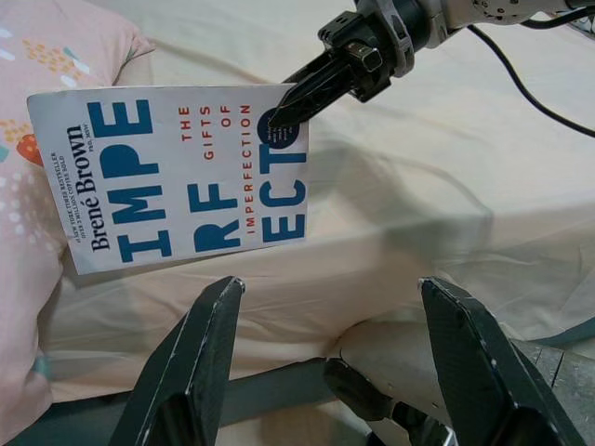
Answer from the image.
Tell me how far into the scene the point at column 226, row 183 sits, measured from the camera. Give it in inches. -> 11.8
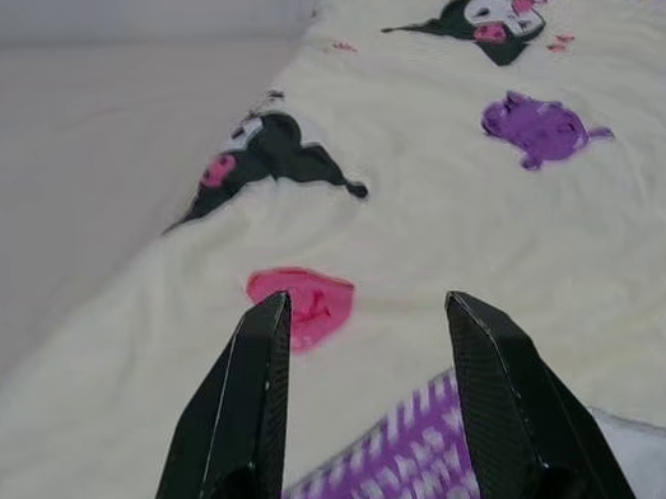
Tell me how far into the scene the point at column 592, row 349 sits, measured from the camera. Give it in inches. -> 12.0
